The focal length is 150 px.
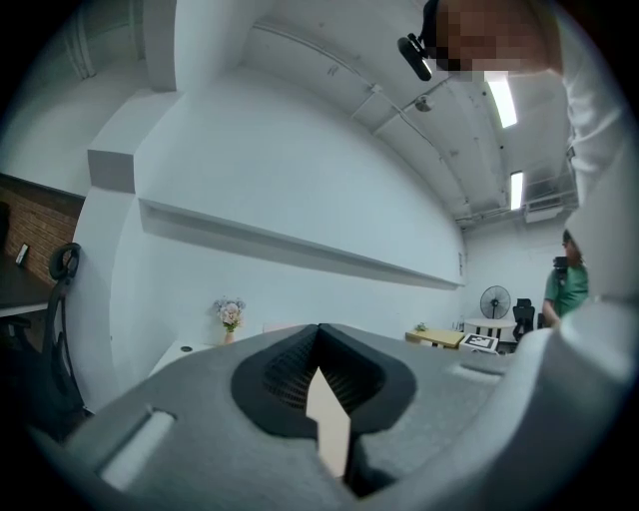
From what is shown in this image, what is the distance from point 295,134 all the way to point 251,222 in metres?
0.816

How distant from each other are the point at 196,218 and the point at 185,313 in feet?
1.872

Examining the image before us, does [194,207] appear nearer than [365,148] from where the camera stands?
Yes

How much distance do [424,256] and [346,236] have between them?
1326 mm

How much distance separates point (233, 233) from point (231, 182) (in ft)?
1.007

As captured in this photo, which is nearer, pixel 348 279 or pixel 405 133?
pixel 348 279

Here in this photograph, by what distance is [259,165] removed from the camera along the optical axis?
836mm

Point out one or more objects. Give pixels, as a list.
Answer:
- board (328, 423)

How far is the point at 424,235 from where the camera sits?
1811mm

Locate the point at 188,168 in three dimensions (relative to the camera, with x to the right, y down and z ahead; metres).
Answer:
(-0.738, -0.481, 0.622)

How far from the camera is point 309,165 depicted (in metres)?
1.022

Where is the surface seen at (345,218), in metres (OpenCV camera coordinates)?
(0.201, -0.269, 1.119)

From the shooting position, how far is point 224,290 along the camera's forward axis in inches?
31.50

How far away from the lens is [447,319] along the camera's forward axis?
7.870 feet

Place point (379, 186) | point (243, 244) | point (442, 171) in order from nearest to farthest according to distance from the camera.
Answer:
point (243, 244) < point (379, 186) < point (442, 171)

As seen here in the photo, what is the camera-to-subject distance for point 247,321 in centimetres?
83.8

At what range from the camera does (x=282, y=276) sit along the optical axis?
3.227 ft

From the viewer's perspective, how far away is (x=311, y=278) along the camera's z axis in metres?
1.082
